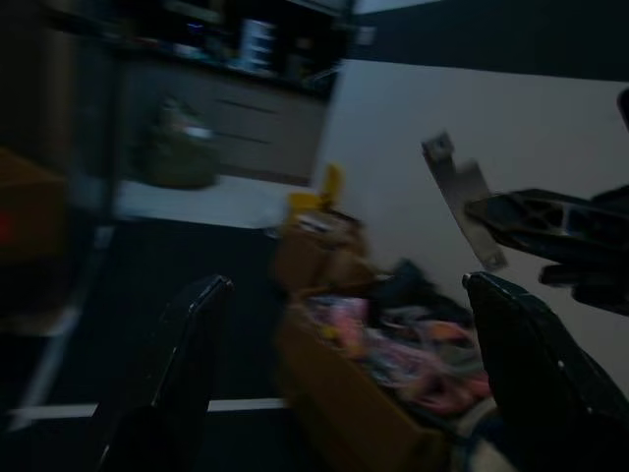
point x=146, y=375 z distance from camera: 7 cm
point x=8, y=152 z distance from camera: 91 cm
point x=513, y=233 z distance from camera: 18 cm
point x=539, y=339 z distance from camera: 8 cm
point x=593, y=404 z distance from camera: 7 cm
